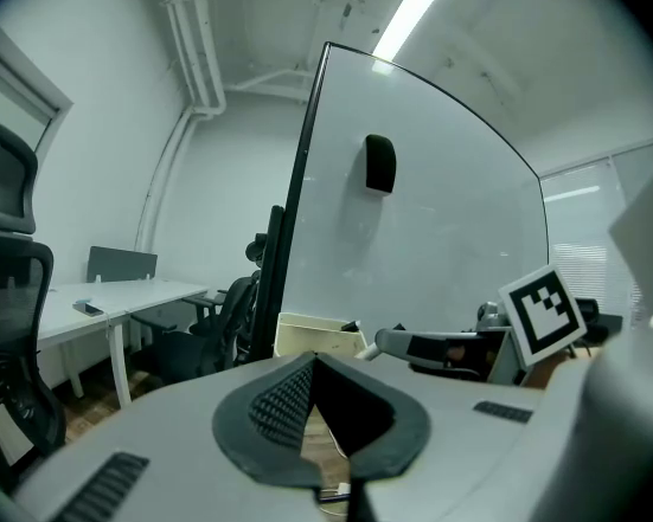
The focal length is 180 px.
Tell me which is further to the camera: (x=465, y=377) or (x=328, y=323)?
(x=328, y=323)

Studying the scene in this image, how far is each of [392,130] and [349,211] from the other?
0.768 feet

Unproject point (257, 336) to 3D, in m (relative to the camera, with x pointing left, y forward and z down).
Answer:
(0.106, 0.252, 0.118)

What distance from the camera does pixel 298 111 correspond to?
1895mm

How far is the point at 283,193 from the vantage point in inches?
70.63

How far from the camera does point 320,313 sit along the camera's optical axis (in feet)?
0.940

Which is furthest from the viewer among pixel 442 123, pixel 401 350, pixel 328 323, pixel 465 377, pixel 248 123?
pixel 248 123

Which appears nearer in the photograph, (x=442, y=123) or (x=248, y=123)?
(x=442, y=123)

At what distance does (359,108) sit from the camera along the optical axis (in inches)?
12.81

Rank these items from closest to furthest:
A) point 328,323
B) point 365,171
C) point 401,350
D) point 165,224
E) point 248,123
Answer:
1. point 401,350
2. point 328,323
3. point 365,171
4. point 165,224
5. point 248,123

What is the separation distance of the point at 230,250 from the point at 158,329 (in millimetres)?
1172

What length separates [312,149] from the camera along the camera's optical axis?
0.296m

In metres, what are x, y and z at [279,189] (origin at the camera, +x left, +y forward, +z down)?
(0.495, 1.786, -0.759)

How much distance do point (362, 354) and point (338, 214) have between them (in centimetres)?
21.7

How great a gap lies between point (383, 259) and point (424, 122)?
1.281ft

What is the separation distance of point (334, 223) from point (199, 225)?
1902mm

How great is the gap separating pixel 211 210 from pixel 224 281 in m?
0.772

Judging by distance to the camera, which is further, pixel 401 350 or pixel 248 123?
pixel 248 123

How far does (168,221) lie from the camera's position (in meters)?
1.521

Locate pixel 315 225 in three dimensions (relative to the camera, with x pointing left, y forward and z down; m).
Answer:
(0.017, 0.291, -0.059)

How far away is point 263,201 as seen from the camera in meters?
1.750

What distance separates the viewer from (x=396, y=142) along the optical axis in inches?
13.36

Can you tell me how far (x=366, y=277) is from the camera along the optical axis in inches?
12.09
